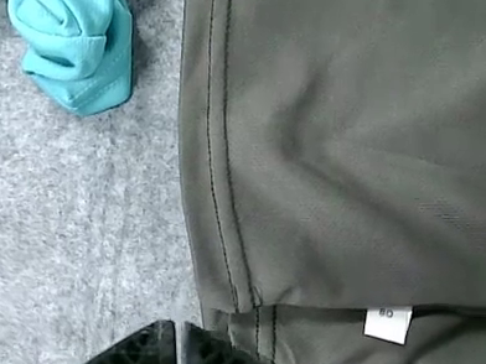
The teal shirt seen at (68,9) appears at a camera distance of 19.2 cm.
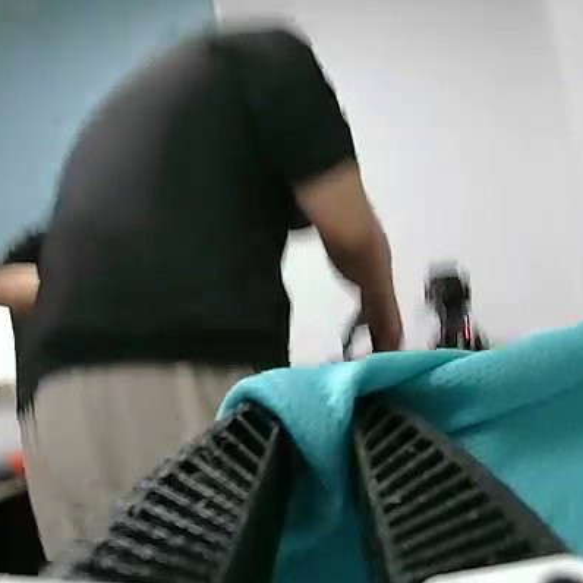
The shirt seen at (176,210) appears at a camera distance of 71.6 cm.
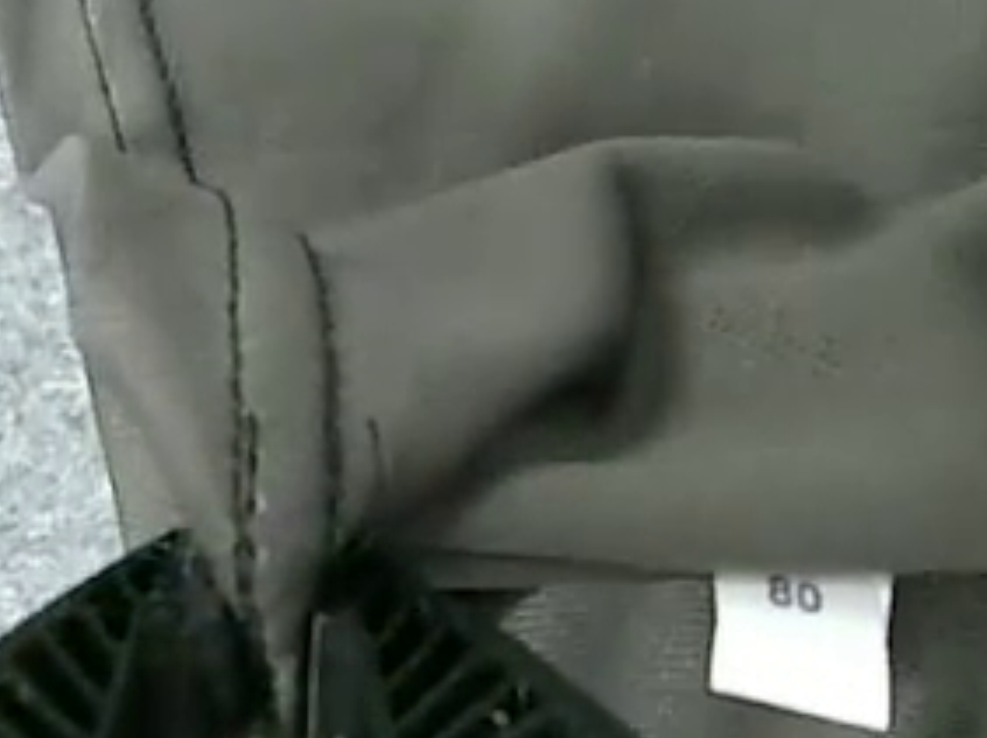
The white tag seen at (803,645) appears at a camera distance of 15.8 cm.
